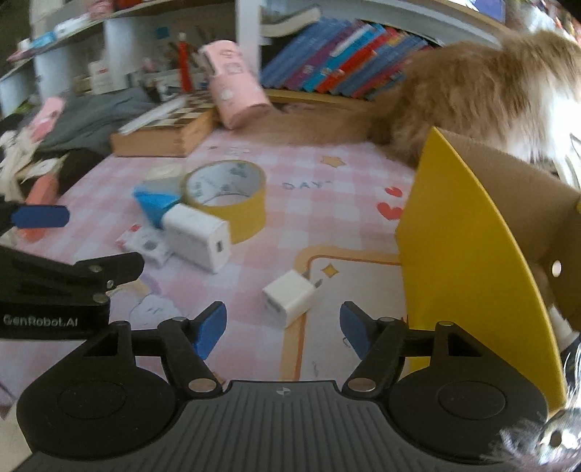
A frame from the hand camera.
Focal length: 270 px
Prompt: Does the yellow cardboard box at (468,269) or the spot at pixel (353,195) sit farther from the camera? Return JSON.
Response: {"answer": "spot at pixel (353,195)"}

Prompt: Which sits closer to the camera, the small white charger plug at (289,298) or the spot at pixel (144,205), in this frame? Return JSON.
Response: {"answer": "small white charger plug at (289,298)"}

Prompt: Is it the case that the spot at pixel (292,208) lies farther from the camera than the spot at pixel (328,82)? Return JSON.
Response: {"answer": false}

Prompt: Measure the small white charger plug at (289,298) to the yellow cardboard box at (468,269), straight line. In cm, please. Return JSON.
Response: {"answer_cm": 11.2}

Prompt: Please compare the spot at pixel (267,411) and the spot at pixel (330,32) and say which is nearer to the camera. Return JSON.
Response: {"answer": "spot at pixel (267,411)"}

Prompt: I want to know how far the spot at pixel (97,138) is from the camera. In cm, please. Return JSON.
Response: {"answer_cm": 38.1}

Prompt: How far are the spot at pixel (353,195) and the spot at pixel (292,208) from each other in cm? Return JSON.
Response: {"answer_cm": 8.0}

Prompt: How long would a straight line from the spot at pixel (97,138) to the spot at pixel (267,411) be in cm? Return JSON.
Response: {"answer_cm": 51.8}

